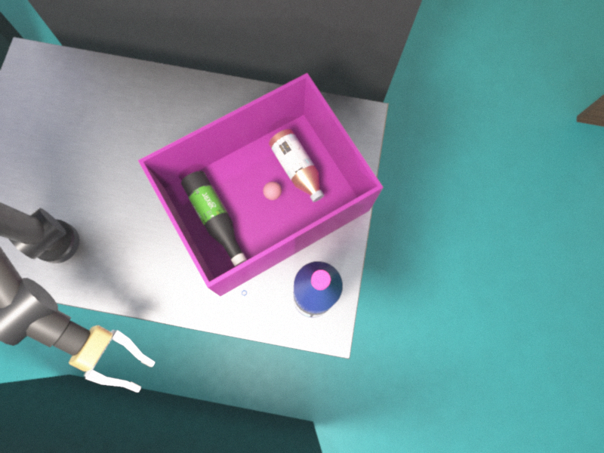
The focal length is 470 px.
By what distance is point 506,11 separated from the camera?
7.762ft

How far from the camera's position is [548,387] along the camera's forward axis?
1921mm

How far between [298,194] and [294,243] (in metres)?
0.185

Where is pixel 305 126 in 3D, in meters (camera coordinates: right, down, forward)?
(0.008, -0.247, 1.160)

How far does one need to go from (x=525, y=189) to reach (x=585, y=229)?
31.2cm

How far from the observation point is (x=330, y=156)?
3.745ft

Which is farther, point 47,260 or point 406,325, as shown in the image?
point 406,325

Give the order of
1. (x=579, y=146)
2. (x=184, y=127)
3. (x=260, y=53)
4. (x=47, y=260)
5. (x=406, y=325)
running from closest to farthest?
(x=47, y=260)
(x=184, y=127)
(x=260, y=53)
(x=406, y=325)
(x=579, y=146)

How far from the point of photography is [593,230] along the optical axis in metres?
2.091

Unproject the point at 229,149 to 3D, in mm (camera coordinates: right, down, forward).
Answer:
(-172, -183, 1117)

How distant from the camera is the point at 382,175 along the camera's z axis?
213.3cm

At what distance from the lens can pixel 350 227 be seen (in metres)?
1.101

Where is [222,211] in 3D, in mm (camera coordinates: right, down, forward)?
(-178, -33, 1047)

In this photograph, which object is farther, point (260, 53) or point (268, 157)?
point (260, 53)

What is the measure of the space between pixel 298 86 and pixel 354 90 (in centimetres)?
40.7

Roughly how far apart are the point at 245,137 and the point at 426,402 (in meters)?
1.374

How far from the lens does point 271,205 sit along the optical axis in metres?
1.107

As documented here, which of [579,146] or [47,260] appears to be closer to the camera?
[47,260]

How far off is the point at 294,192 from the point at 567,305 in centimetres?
151.6

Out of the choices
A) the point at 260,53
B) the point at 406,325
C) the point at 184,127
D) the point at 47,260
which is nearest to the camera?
the point at 47,260

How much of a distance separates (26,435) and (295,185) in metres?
0.764

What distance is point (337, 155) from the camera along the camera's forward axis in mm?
1087

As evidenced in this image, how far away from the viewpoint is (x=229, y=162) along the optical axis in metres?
1.131
